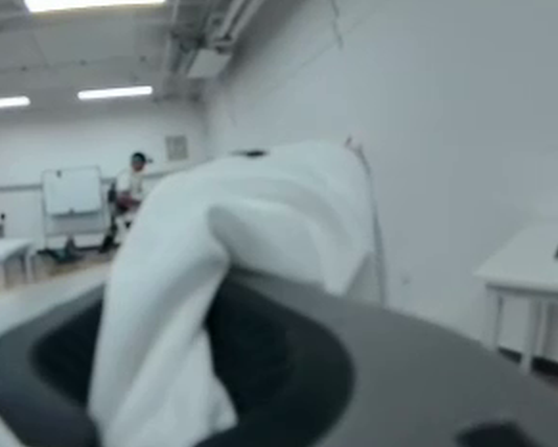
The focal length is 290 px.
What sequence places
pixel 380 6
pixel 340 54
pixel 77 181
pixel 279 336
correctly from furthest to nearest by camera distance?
pixel 77 181
pixel 340 54
pixel 380 6
pixel 279 336

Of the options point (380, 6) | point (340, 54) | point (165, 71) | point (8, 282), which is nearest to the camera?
point (380, 6)

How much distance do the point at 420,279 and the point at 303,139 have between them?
158.1cm

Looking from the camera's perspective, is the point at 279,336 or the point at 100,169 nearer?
the point at 279,336

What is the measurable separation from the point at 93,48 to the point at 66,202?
312.6cm

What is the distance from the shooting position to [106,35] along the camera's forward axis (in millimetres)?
2864

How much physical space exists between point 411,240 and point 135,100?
538.7 centimetres

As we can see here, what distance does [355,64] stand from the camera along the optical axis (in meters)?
1.992

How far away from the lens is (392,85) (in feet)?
5.904

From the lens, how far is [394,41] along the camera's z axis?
1647mm

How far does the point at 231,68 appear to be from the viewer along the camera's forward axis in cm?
399.5

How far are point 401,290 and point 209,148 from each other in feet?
15.360

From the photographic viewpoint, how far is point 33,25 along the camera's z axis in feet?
6.337

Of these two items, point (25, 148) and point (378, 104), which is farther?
point (25, 148)

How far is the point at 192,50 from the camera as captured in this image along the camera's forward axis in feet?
10.234

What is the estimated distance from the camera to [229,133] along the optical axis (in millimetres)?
4643

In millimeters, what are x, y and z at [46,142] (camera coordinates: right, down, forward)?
(-4491, -1328, 4291)

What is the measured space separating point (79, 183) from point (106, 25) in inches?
128.71

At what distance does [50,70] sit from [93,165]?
210.8cm

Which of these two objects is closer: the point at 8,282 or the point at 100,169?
the point at 8,282

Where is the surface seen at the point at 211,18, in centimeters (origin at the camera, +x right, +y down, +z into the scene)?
(-62.0, -225.9, 262.4)

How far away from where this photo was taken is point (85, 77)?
12.401ft

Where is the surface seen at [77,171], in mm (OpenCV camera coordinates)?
(-3833, -798, 4641)
